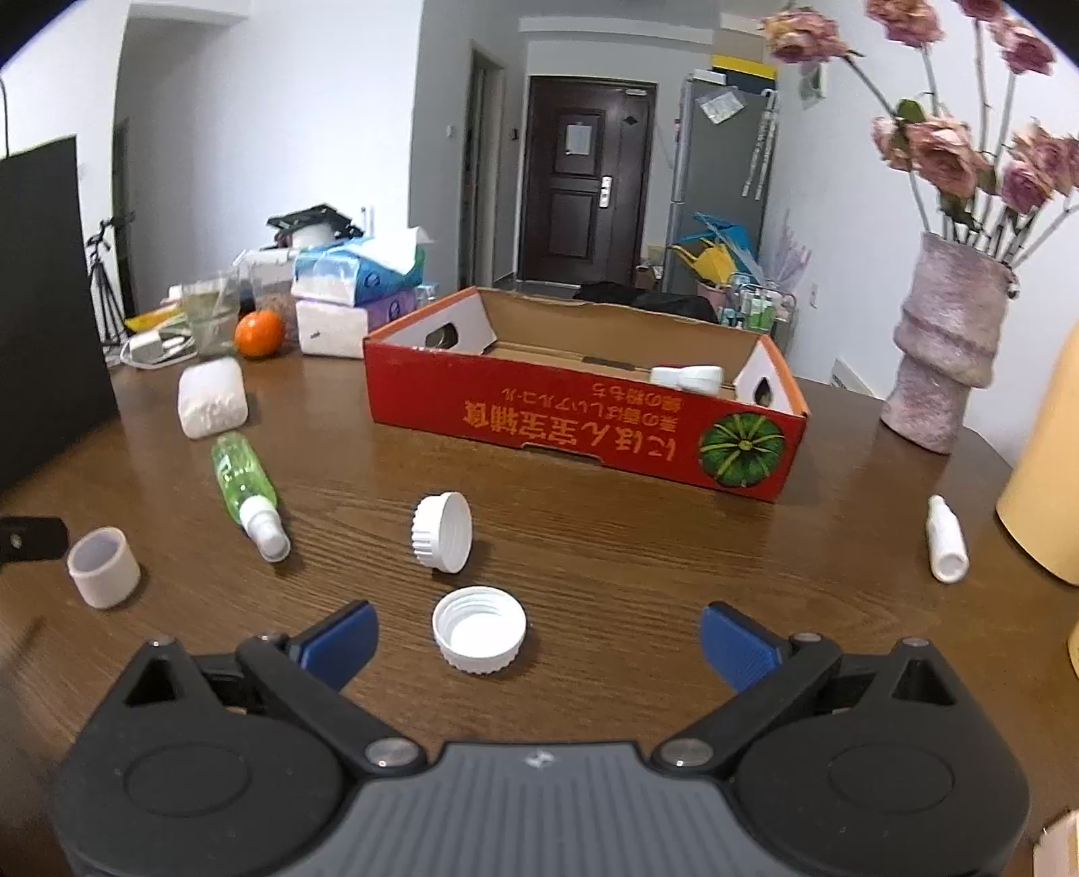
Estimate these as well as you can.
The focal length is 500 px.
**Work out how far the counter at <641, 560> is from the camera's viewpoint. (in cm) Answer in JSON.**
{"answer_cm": 28.2}

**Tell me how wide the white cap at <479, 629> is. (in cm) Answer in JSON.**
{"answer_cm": 4.2}

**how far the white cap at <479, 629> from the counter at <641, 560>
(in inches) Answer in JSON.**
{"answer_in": 4.3}

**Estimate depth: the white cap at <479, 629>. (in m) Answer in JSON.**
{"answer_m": 0.214}

